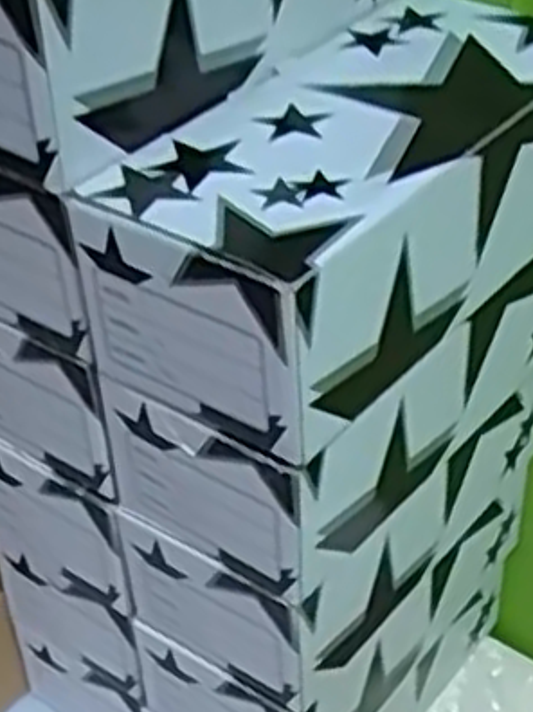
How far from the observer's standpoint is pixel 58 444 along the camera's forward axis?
0.62 m

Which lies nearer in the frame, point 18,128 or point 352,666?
point 18,128

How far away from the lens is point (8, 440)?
25.85 inches

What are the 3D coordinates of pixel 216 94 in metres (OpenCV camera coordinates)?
(-0.023, -0.121, 0.565)

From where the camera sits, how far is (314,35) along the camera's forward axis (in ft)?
1.99

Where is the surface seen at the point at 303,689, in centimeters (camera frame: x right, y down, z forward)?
(2.0, 17.7, 60.5)

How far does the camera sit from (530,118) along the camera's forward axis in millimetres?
552

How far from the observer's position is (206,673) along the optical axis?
655 millimetres

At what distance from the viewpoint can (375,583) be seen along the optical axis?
626 mm

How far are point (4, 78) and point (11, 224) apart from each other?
77mm

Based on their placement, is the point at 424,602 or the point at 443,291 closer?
the point at 443,291

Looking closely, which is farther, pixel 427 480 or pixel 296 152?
pixel 427 480

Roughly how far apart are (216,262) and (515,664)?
0.53 m

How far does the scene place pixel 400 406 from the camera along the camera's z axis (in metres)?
0.56

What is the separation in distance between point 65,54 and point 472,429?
0.30 m

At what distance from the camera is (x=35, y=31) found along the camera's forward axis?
0.46 metres

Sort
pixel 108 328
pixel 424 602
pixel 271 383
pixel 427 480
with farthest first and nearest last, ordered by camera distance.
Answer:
pixel 424 602, pixel 427 480, pixel 108 328, pixel 271 383

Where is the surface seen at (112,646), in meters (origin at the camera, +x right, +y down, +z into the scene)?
(-0.100, 0.187, 0.737)

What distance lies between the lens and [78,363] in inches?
22.26

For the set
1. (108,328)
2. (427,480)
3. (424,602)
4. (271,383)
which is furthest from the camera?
(424,602)

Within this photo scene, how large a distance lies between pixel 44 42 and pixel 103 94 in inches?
1.66

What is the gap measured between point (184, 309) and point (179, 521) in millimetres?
140

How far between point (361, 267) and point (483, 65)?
6.33 inches
